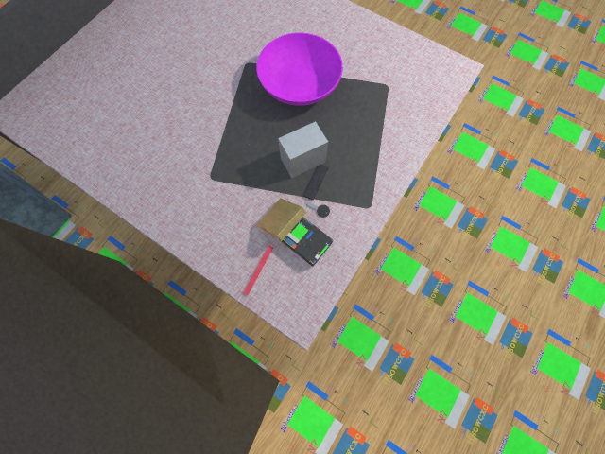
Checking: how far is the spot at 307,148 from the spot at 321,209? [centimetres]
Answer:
12.4
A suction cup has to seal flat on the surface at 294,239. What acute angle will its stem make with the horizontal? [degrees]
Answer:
89
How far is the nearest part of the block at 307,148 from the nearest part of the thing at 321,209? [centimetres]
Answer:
6.3
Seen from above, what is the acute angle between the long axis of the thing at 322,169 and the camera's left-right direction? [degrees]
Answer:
66
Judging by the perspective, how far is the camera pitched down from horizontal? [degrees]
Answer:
73
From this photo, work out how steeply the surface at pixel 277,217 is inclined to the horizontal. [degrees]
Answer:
37
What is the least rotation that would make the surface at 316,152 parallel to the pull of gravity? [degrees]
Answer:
1
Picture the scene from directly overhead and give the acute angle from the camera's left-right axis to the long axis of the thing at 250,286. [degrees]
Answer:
64
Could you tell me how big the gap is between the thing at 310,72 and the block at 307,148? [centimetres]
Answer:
6.8
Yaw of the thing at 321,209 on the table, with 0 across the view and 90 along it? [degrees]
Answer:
37
